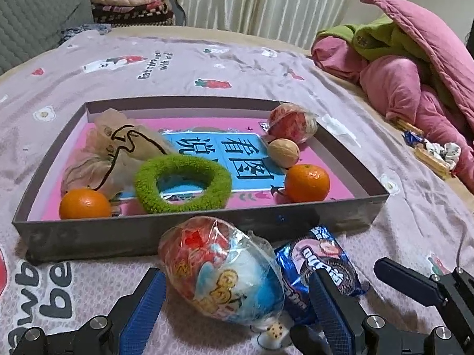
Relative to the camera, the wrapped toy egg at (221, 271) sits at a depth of 4 inches.
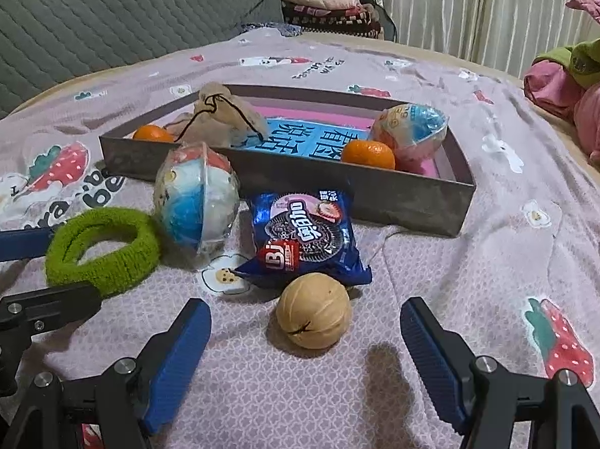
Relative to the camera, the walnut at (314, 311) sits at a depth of 5 inches.
